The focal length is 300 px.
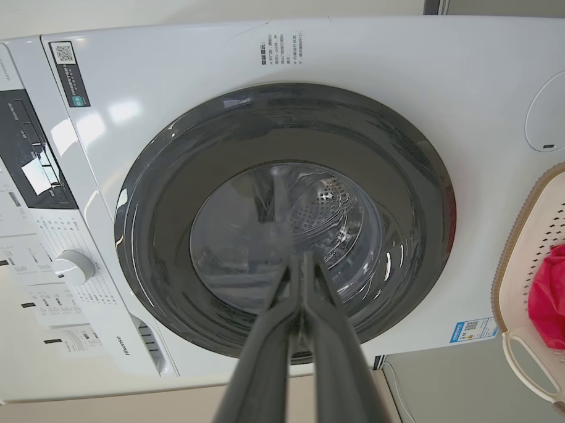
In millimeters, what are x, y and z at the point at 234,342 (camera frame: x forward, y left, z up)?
(540, 84, -233)

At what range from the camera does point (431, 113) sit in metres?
0.37

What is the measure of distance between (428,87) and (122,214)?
0.42 m

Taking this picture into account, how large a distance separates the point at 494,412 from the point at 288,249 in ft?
2.25

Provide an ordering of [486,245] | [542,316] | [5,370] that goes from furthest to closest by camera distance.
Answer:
[5,370] > [486,245] > [542,316]

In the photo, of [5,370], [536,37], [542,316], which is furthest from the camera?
[5,370]

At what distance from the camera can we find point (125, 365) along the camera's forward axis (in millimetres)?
632

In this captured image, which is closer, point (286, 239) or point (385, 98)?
point (385, 98)

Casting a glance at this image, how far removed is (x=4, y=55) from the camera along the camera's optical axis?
339 mm

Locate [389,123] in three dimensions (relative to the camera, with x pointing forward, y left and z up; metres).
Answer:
(0.345, -0.126, 0.104)

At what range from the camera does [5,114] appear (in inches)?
14.70

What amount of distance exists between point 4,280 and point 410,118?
74.4 centimetres

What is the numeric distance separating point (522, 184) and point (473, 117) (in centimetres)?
15.0

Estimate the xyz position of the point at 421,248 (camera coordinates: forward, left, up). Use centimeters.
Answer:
(44.6, -21.1, -5.7)

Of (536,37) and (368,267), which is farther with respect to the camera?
(368,267)

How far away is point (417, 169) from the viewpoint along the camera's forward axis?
1.234 feet

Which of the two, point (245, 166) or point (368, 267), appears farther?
point (368, 267)

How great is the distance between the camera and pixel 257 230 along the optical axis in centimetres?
49.4

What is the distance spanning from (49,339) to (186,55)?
66.5 centimetres

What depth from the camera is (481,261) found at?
50.6cm

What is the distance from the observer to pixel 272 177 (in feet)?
1.48

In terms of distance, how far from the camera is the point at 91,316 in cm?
55.7

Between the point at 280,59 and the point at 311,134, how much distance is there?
93 millimetres
